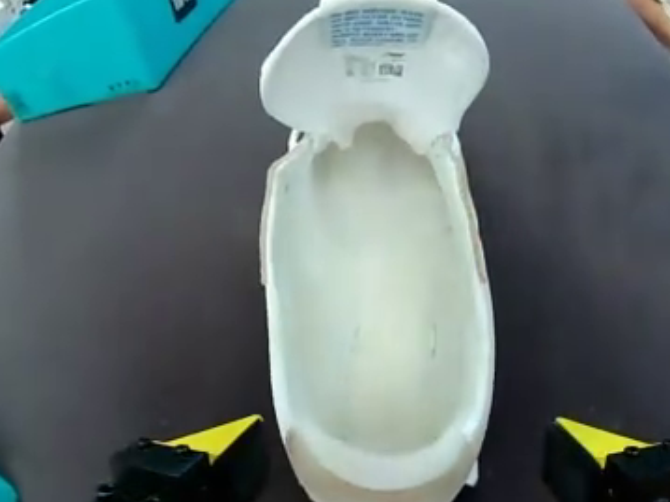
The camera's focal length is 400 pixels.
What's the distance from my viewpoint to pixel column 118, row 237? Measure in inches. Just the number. 11.4
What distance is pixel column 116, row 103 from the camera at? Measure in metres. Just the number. 0.392
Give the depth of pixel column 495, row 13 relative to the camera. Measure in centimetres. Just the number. 40.8
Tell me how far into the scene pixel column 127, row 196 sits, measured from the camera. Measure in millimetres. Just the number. 311
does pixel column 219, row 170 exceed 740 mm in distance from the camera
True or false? false
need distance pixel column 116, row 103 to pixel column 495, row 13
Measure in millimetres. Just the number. 472
